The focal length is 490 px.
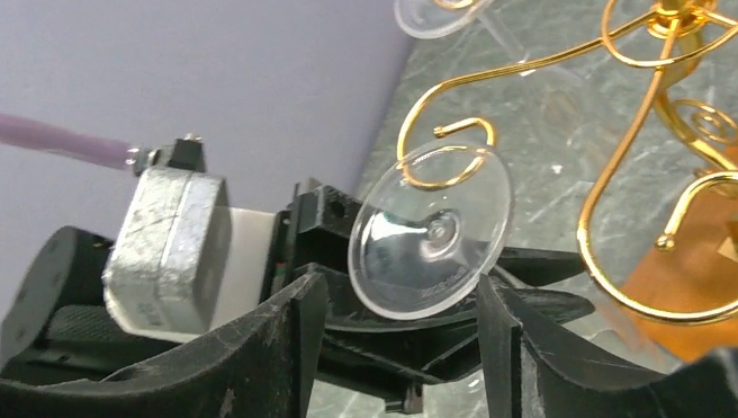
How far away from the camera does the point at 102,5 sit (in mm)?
548

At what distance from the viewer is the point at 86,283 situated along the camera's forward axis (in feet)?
0.672

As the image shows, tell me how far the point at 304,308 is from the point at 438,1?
0.595 ft

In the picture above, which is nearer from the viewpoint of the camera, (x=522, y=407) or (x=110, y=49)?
(x=522, y=407)

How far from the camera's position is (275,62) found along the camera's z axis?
68.7 cm

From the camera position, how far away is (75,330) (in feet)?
0.655

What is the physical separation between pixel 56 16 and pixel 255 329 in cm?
55.4

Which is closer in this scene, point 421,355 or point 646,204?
point 421,355

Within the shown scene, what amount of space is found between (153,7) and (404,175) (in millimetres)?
512

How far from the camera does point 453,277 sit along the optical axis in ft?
0.512

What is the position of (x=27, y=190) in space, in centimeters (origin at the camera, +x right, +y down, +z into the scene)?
(-34.0, -1.7, 52.4)

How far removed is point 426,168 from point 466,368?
10.1cm

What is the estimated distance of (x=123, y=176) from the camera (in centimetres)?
58.0

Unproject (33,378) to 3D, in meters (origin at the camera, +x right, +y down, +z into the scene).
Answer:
(-0.133, 0.067, 0.205)

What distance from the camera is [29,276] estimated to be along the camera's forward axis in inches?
9.05

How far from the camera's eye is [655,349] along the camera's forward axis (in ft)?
1.335

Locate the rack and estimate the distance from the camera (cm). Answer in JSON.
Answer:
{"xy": [666, 9], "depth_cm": 17.7}

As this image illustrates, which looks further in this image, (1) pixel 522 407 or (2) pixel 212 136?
(2) pixel 212 136
